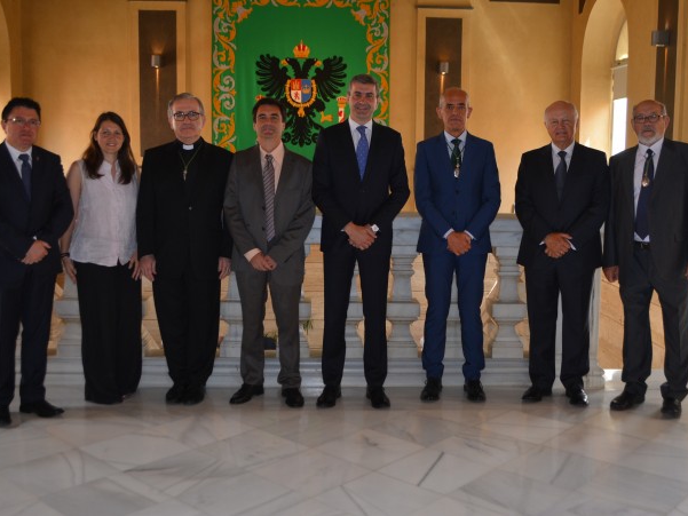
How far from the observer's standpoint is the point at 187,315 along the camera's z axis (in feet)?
13.2

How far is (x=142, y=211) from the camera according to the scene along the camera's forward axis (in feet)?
12.6

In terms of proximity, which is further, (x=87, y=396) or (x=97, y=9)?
(x=97, y=9)

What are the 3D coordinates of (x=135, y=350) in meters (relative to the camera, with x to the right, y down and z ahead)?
(-1.10, 0.49, 4.13)

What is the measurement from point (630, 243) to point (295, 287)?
1.68 meters

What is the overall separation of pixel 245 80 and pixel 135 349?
25.0ft

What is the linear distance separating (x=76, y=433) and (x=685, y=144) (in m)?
3.20

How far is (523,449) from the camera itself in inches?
131

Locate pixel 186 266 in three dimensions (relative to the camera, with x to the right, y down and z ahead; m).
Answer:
(-0.78, 0.04, 3.87)

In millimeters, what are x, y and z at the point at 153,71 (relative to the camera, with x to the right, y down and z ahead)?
(-2687, -2640, 11068)

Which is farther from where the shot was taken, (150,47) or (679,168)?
(150,47)

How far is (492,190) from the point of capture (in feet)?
13.0

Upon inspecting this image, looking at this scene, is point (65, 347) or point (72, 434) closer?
point (72, 434)

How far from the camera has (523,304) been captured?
174 inches

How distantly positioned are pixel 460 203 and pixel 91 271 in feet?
6.17

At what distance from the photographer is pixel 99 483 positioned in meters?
2.97

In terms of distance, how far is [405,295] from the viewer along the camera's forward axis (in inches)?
173

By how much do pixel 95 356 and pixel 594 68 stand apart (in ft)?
30.6

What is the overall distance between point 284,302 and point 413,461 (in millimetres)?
1117

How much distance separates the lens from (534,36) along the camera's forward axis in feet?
38.0

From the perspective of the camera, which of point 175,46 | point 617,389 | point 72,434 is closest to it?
point 72,434

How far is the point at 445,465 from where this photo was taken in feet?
10.3

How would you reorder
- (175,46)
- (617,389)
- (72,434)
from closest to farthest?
1. (72,434)
2. (617,389)
3. (175,46)
